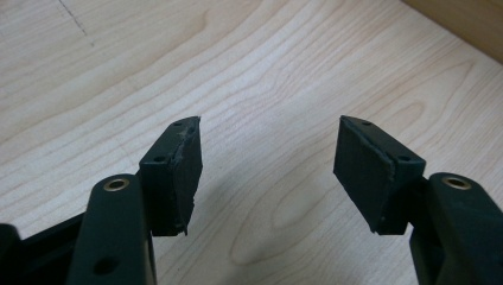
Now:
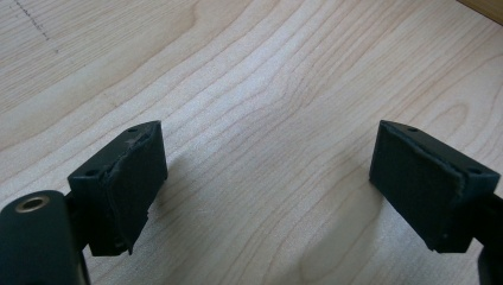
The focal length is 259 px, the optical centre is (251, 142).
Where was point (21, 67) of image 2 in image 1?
[65, 55]
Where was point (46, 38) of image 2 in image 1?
[85, 34]
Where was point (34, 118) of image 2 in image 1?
[73, 95]
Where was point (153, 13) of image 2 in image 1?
[171, 17]
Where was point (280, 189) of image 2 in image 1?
[262, 160]
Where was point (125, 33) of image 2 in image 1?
[147, 33]
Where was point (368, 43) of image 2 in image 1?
[347, 49]
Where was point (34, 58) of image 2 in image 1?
[75, 49]
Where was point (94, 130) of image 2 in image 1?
[119, 106]
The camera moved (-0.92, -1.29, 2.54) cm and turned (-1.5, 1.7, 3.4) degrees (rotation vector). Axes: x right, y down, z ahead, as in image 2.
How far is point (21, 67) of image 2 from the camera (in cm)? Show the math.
Match in image 1: (65, 55)
Lens distortion: small
Corrected for the turn = (65, 55) rotated by (1.5, -1.7, -3.4) degrees = (46, 57)
Disparity in x = 46 - 21 = 25 px
Pixels from centre = 46 - 251 = -205 px
Depth = (focal length × move right - pixels from centre × move ahead) / disparity = (259 × (-0.92) - (-205) × 2.54) / 25 = (-238.28 - (-520.7)) / 25 = 282.42 / 25 = 11.3 cm
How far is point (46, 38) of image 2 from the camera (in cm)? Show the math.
Match in image 1: (85, 34)
Lens distortion: small
Corrected for the turn = (85, 34) rotated by (1.5, -1.7, -3.4) degrees = (65, 34)
Disparity in x = 65 - 46 = 19 px
Pixels from centre = 65 - 251 = -186 px
Depth = (focal length × move right - pixels from centre × move ahead) / disparity = (259 × (-0.92) - (-186) × 2.54) / 19 = (-238.28 - (-472.44)) / 19 = 234.16 / 19 = 12.3 cm
